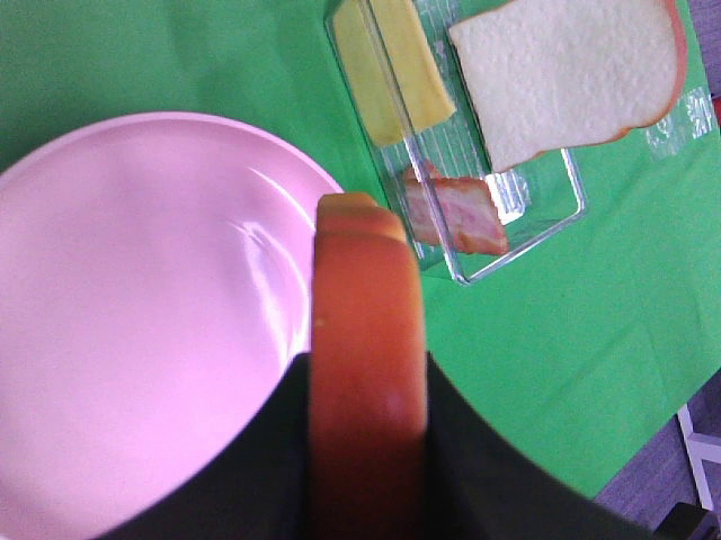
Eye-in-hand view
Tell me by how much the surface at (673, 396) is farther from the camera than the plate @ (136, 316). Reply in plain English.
The surface at (673, 396) sits 264 millimetres further back.

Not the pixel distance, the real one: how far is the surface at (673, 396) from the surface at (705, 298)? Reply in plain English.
About 114 millimetres apart.

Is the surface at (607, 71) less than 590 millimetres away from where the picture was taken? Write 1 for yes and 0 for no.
1

